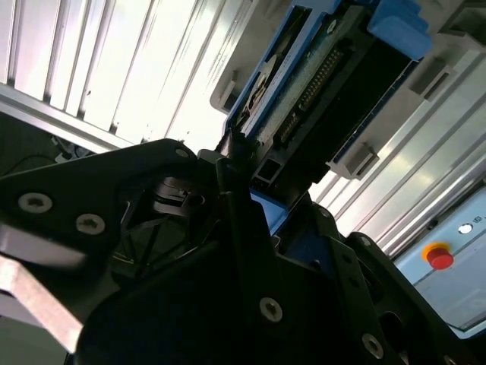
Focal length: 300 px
Input: What would you say the width of the red button is?
Output: 28 millimetres.
Input: Estimate how far from the lens the red button is.
Output: 394 millimetres.
